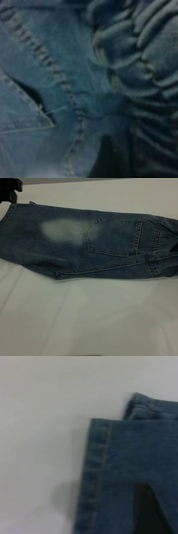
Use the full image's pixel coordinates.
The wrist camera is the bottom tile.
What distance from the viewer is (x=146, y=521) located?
0.282ft

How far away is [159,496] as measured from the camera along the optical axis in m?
0.177

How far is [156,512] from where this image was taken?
93 millimetres

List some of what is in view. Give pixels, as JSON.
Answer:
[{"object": "leg hem", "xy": [94, 474]}]

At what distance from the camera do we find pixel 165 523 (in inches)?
3.40
